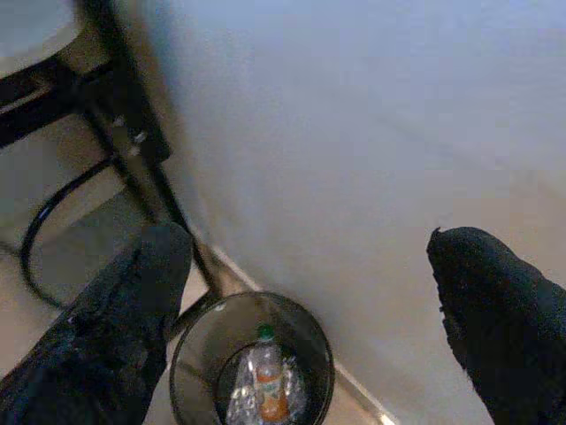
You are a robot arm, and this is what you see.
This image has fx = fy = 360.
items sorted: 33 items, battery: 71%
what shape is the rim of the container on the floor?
it's round.
What's the depth of the orange label at (267,390) in this frame (centimetres)? Answer in a sentence.
It's about 68.5 cm away.
Which is closer to where the photo was taken from, the surface at (216,305) or the surface at (528,317)? Answer in a sentence.
That's the surface at (528,317).
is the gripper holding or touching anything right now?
nothing, it looks empty
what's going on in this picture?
a gripper's two dark fingers are open above a dark bin by a pale wall, with a plastic bottle and some clear, crinkly stuff inside it.
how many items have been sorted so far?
33 items have been sorted so far.
